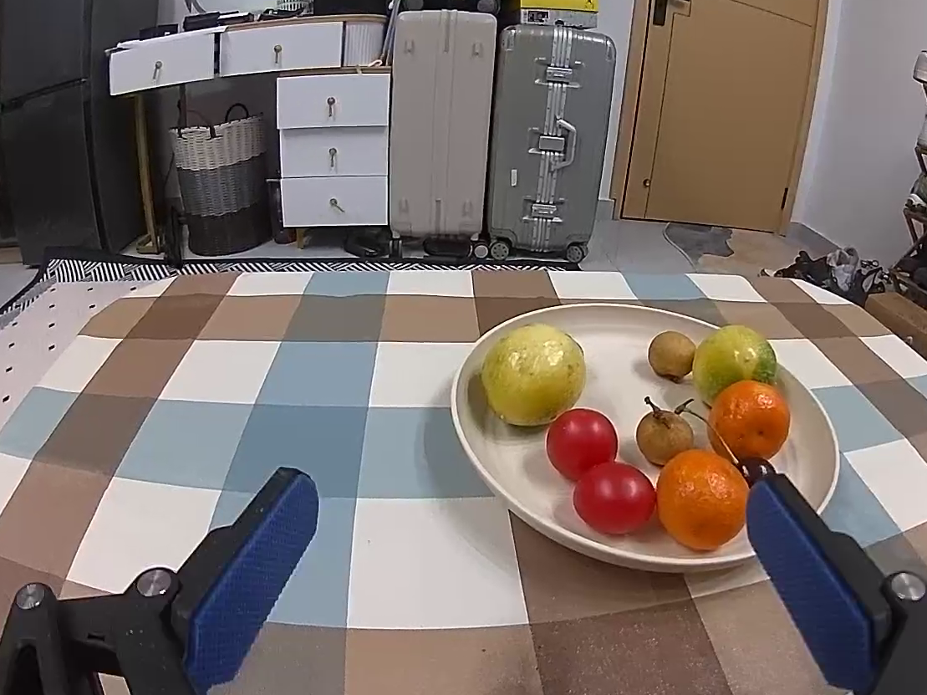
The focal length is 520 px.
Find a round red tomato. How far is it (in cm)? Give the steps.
Location: (583, 440)
Opposite edges: (548, 458), (611, 423)
Apparent size = √((611 - 548)² + (458 - 423)²) = 72 px
Real size ≈ 3.1 cm
Distance from the camera = focal length × real size / apparent size = 520 × 3.1 / 72 = 22.4 cm
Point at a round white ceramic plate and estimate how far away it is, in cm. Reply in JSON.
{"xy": [616, 334], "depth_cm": 32.5}
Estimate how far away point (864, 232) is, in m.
1.813
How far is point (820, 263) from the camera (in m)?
1.595
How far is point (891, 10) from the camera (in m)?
1.421
